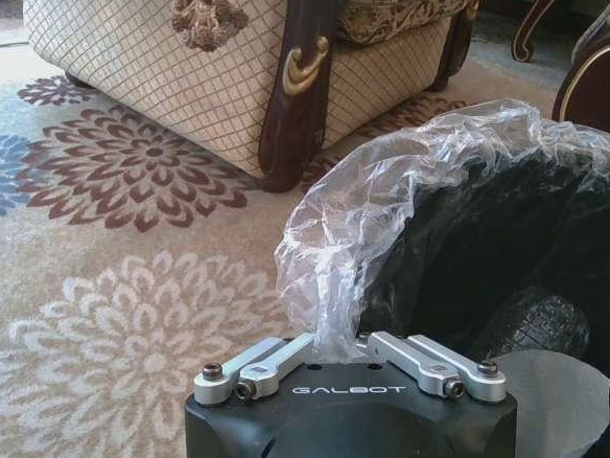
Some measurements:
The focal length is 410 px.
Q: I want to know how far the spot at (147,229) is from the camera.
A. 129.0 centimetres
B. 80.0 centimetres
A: B. 80.0 centimetres
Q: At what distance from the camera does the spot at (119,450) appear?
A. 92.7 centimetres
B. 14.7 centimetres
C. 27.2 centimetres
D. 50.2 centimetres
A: D. 50.2 centimetres
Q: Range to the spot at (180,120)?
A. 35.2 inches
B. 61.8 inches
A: A. 35.2 inches
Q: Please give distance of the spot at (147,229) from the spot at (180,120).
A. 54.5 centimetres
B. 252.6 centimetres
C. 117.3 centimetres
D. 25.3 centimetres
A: D. 25.3 centimetres
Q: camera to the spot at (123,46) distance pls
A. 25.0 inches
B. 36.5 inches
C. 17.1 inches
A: B. 36.5 inches
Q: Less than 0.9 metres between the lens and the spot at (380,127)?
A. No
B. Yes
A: A. No
